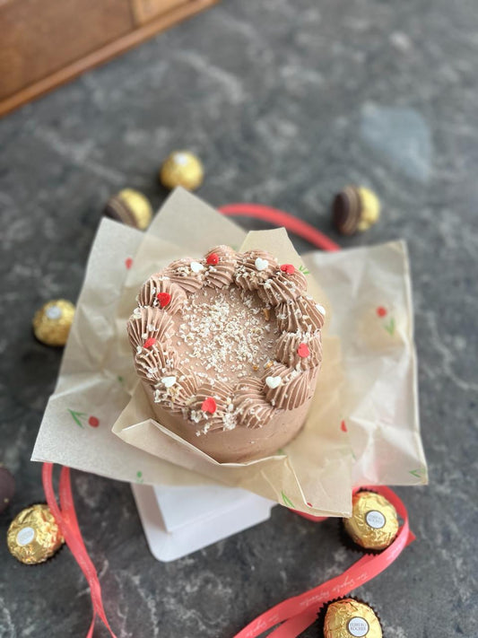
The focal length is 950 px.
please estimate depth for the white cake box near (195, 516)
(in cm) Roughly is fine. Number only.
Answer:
52
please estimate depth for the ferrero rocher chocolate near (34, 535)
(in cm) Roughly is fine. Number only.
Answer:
51
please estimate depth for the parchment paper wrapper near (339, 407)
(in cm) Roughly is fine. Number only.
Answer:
53
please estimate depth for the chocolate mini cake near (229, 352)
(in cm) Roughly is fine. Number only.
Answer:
50
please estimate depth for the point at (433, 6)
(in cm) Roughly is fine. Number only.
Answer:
74
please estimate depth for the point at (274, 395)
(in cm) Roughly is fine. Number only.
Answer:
48
